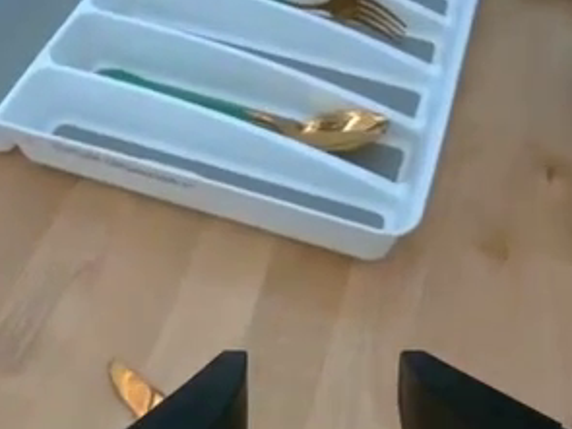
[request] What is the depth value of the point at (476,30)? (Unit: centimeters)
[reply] approx. 53.0 cm
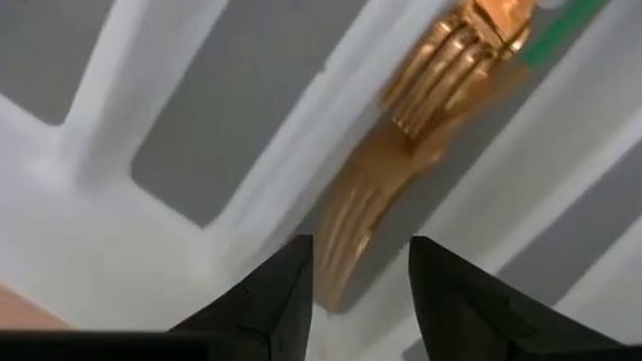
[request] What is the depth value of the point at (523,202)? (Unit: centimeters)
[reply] approx. 13.4 cm
